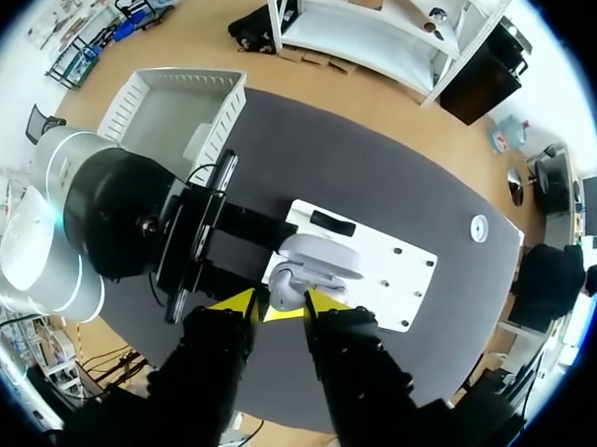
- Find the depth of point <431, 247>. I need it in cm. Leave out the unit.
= 33.9
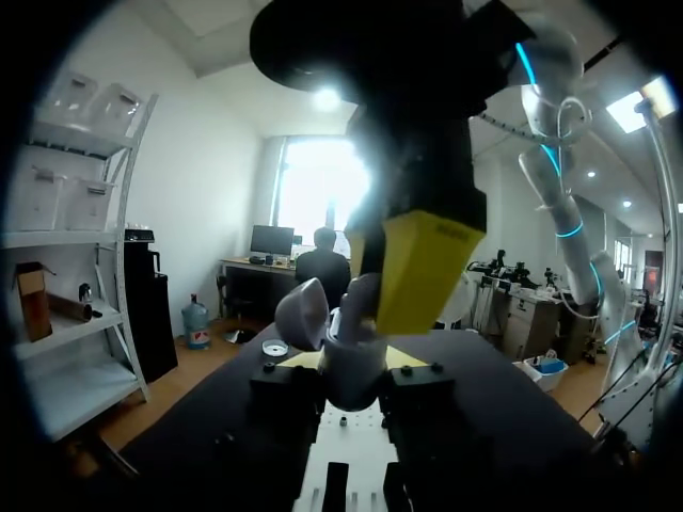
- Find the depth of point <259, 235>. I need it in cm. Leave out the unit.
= 262.6
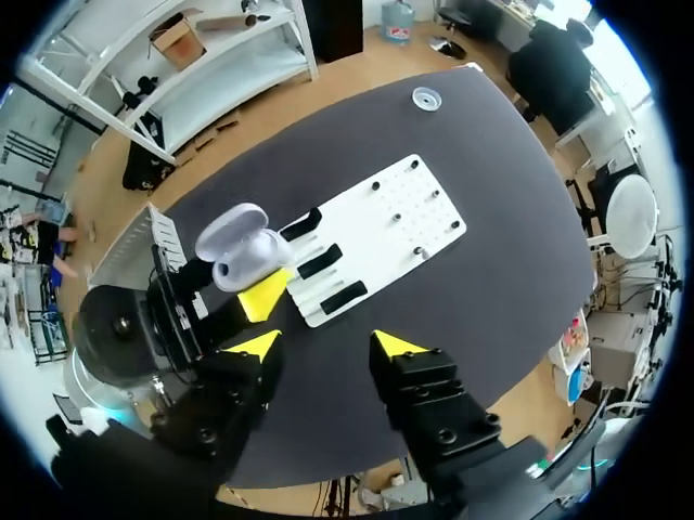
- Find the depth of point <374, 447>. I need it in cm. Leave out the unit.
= 30.5
